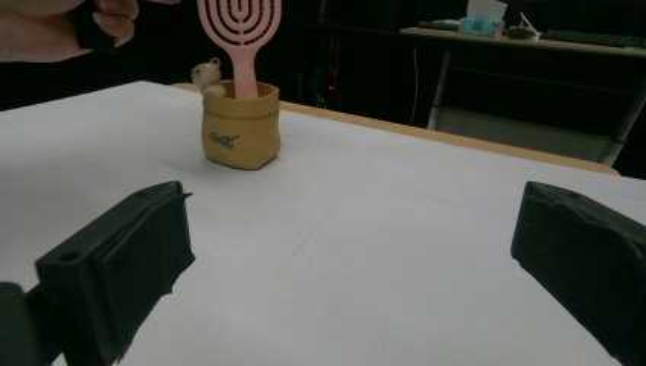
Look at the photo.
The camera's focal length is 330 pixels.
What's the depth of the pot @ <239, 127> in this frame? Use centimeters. approx. 32.0 cm
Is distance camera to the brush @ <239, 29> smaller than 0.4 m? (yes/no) yes
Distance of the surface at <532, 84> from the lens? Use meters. approx. 1.425 m
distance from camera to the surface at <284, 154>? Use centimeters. approx. 38.4 cm
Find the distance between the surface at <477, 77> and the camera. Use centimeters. approx. 151.9 cm
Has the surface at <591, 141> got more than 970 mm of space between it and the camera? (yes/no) yes
